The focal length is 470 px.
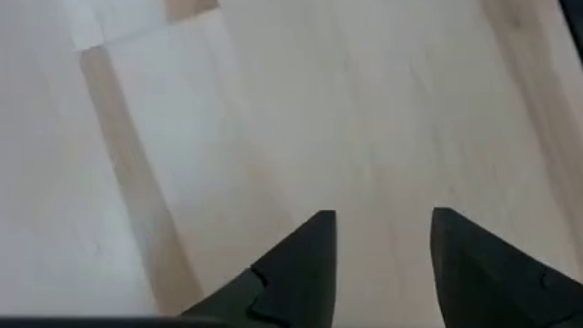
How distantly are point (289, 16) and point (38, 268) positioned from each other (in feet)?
0.335

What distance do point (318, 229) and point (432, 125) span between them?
0.061 meters

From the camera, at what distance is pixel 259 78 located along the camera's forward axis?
0.139 meters

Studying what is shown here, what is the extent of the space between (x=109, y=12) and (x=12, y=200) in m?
0.061

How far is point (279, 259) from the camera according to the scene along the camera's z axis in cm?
7.9

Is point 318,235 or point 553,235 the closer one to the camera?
point 318,235

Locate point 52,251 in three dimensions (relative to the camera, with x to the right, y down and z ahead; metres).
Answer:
(-0.068, 0.025, 0.141)

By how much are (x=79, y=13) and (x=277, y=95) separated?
0.063m

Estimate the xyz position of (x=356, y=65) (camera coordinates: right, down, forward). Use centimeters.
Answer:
(2.0, -2.9, 13.7)

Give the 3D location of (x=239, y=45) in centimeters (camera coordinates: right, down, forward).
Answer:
(-1.5, -3.5, 13.9)

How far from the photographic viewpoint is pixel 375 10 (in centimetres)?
13.7

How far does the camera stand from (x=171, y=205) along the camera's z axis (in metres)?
0.139

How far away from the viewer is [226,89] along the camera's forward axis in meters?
0.139

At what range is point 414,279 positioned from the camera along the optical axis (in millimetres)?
134

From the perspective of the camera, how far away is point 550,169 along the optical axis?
0.435 ft

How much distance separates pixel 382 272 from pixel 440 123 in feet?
0.155

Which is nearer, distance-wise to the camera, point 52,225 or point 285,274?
point 285,274

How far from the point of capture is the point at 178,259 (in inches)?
5.47

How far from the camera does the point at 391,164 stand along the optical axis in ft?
0.445

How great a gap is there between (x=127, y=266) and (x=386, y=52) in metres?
0.098

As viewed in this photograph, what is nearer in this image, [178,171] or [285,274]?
[285,274]
